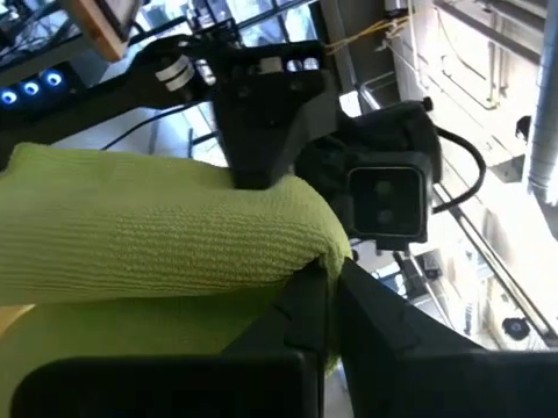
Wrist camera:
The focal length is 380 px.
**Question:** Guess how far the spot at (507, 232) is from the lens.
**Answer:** ~10.2 ft

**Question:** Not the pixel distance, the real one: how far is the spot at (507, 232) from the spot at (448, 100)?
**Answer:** ~5.1 ft

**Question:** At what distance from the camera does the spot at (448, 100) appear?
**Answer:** ~12.6 ft

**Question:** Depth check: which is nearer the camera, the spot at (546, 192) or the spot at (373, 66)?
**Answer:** The spot at (546, 192)

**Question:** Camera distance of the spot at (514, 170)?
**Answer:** ~9.5 ft

